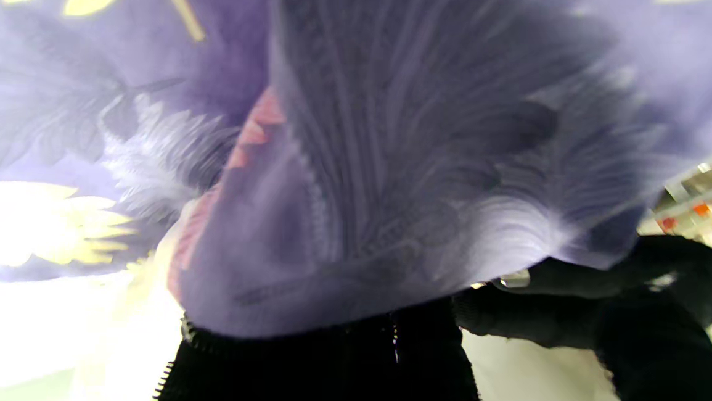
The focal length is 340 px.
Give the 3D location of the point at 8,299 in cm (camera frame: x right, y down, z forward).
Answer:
(-21.6, 6.1, 20.2)

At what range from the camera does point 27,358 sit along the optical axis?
314mm

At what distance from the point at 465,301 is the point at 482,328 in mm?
19

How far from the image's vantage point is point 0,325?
0.749ft

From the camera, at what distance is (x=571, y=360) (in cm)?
87.3

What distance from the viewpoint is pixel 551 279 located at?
0.554 feet

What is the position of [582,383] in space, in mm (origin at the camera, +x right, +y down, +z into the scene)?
(576, 466, 839)

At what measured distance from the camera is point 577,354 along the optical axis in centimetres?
88.4

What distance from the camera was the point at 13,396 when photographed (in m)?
0.444

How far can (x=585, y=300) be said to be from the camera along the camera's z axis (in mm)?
174

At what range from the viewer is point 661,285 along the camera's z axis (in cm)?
16.4

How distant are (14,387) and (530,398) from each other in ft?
3.267

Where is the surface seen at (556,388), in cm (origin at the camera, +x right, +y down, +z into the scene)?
(50.2, 47.1, 82.4)

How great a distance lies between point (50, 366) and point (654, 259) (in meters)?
0.561

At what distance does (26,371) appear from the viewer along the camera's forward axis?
1.160ft
